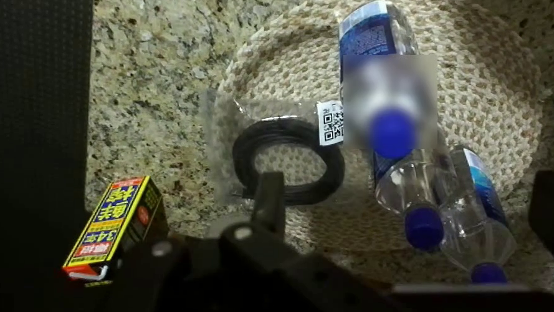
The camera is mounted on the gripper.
distance from the woven mat at column 485, row 69 to point column 93, row 274 is roughly 45.0 centimetres
The extra depth of point column 53, row 11 over point column 93, row 274 is 96.7 centimetres.
Point column 116, row 101 sits 51.5 centimetres from the camera.
Measured from the camera, point column 36, row 173 is 191.3 centimetres away.
